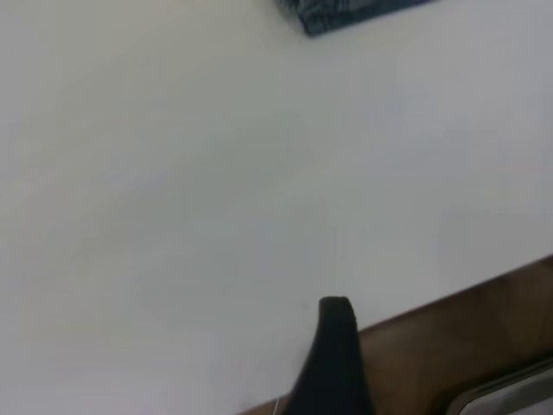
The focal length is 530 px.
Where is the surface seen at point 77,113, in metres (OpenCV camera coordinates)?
(-0.196, -0.095, 0.511)

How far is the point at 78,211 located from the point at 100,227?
2.8 cm

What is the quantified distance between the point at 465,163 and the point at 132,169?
293 mm

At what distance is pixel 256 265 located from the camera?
1.468 feet

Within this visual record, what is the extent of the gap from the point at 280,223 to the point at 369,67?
0.541 feet

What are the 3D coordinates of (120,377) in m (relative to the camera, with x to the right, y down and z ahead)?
(-0.133, 0.136, 0.440)

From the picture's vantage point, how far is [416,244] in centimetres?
43.2

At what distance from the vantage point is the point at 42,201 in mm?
492

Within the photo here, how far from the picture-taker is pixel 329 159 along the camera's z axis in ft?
1.522

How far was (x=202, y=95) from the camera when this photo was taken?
498mm

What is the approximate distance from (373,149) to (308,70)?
0.099 meters

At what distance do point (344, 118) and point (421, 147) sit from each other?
0.072 m

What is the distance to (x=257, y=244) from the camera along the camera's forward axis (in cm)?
45.2

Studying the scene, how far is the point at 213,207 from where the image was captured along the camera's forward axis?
466 millimetres

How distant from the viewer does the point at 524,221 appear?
1.394 feet

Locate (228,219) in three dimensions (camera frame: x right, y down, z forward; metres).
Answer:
(-0.047, 0.005, 0.461)

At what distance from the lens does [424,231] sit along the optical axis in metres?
0.434

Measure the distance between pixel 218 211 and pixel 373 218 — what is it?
0.442ft
